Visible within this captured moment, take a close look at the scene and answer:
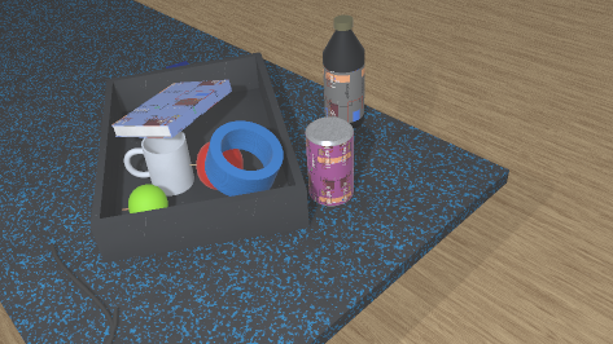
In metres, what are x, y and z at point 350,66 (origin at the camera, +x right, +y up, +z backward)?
(0.069, 0.169, -0.935)

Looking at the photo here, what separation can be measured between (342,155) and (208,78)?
0.396 metres

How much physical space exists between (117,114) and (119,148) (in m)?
0.074

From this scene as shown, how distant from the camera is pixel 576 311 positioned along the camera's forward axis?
186.2cm

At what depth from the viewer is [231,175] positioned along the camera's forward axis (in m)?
0.781

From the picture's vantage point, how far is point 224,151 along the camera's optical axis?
2.830ft

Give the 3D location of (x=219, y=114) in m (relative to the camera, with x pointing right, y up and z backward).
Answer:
(-0.162, 0.108, -1.068)

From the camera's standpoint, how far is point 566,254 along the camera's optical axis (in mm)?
2024

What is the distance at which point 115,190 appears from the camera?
911 millimetres

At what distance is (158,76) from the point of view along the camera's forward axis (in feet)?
3.487

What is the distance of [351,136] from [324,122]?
0.047 meters

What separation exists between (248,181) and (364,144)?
0.886 ft

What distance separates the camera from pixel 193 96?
938mm

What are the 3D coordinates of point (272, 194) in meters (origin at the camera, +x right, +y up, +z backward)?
(-0.047, -0.031, -0.791)

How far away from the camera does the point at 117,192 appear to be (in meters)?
0.915

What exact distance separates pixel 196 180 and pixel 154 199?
122 mm

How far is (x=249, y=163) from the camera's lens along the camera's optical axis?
0.955 metres
